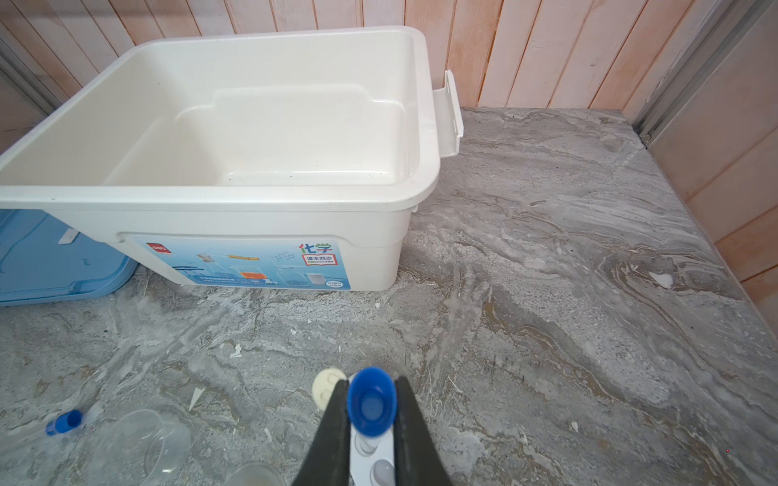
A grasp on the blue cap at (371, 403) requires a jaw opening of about 1.5 centimeters.
